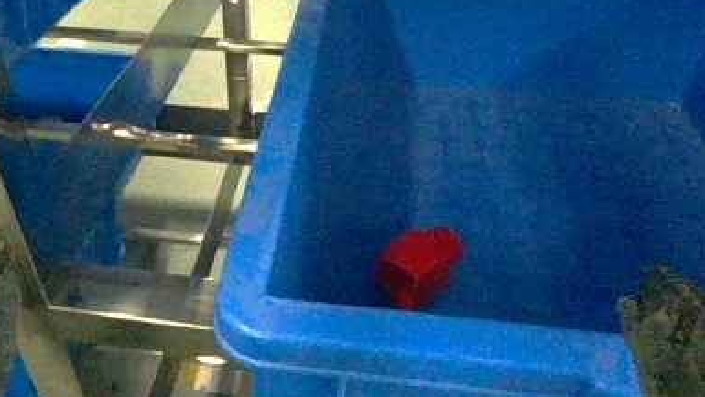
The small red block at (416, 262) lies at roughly 45.3 cm from the camera.
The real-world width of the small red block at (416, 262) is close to 5.9 cm.
